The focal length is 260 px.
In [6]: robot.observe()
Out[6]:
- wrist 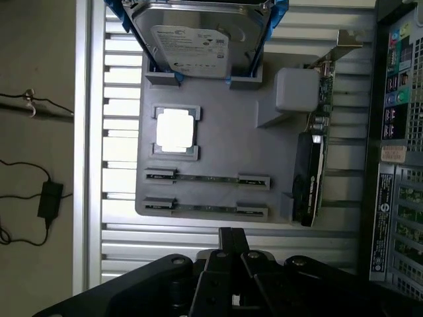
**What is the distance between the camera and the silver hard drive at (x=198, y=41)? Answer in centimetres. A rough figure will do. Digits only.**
21

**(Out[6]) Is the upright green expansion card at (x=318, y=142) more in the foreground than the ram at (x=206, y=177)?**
Yes

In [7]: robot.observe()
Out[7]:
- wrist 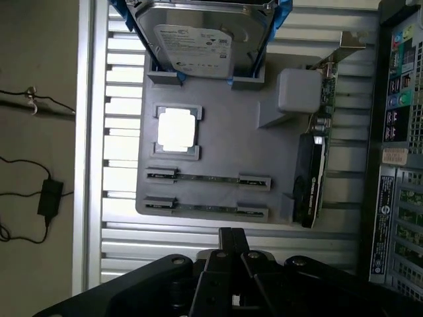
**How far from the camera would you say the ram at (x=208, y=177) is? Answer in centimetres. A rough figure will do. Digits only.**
32

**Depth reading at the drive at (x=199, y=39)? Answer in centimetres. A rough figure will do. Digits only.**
21

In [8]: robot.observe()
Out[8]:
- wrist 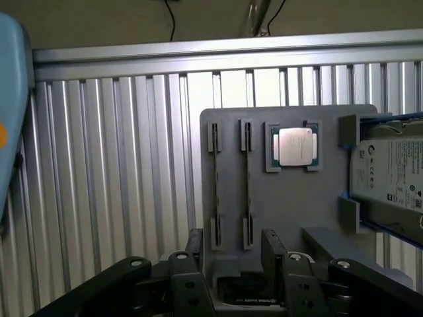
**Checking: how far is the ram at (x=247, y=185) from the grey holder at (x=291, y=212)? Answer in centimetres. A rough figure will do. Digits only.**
6

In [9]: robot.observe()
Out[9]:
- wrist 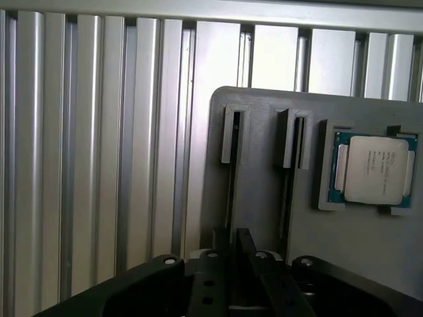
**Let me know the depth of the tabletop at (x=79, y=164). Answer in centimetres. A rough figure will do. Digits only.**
18

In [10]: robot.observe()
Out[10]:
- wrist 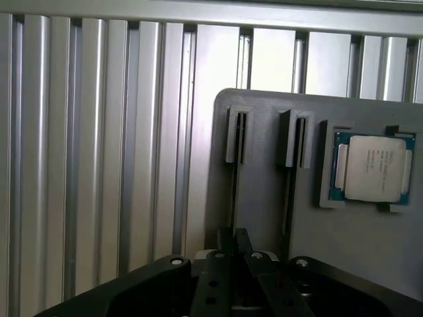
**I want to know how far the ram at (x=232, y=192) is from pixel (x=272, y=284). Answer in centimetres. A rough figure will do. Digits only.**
9

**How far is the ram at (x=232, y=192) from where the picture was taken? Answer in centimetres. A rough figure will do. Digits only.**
17

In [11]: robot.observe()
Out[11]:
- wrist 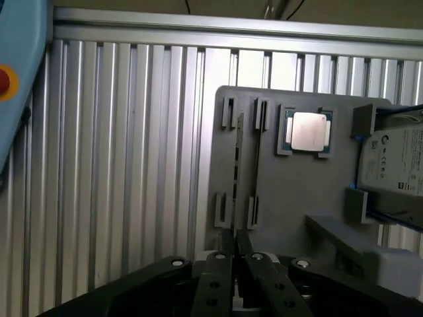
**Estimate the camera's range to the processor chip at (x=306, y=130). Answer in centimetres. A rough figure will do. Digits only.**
29

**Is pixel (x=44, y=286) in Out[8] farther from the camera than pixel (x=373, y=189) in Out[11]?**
Yes

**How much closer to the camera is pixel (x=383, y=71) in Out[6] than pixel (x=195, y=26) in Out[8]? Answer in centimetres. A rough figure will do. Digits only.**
84

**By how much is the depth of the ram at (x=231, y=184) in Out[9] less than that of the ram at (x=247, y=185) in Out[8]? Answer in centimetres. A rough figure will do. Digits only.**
13

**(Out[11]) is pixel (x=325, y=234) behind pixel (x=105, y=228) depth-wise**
No

